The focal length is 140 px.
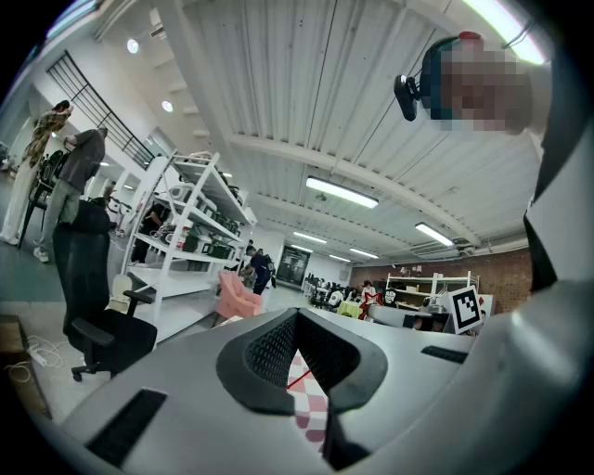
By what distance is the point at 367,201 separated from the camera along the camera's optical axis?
2.071 m

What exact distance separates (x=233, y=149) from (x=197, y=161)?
118.3 cm

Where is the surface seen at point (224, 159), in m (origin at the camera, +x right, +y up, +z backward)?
(-1.338, 1.493, -2.243)

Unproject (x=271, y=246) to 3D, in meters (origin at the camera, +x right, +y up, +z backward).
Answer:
(-0.993, -0.293, -5.598)

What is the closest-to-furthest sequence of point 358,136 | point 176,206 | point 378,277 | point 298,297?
point 176,206 → point 358,136 → point 378,277 → point 298,297

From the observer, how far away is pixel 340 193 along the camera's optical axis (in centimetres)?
211.3

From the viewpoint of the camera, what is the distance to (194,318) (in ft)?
4.837

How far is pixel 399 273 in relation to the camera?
4.208 m

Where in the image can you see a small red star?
[376, 300]

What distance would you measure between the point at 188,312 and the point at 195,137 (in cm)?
513.7

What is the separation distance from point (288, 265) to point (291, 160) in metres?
4.253

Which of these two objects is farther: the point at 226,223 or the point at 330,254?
the point at 330,254

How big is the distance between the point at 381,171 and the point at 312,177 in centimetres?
107.3

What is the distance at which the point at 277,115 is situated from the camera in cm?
146.7

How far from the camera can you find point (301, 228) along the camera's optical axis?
5.257 metres

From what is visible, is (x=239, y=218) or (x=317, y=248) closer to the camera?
(x=239, y=218)

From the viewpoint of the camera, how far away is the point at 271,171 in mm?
2701

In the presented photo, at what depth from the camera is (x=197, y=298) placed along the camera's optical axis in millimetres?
2148
